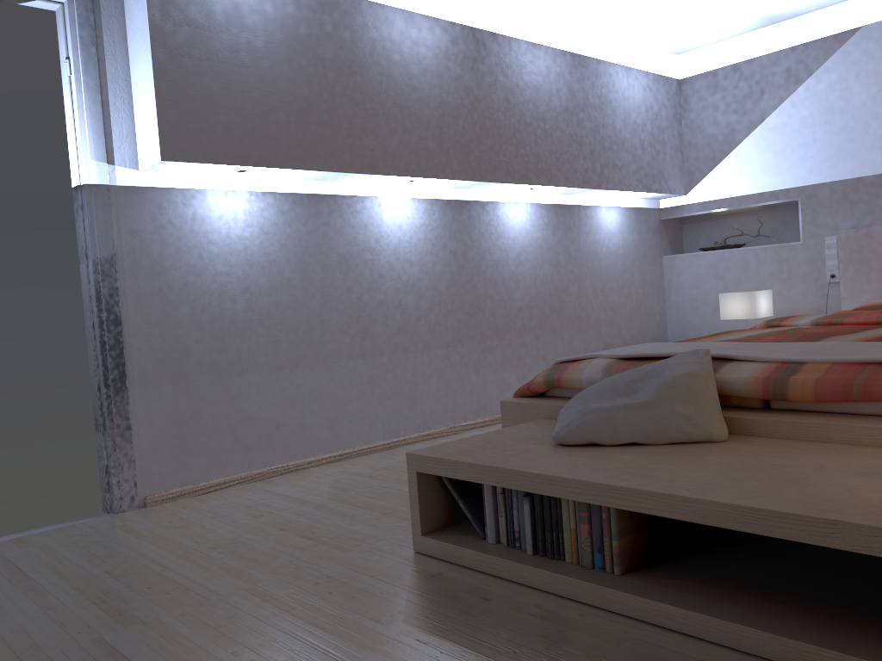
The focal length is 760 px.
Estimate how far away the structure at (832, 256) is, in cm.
483.0
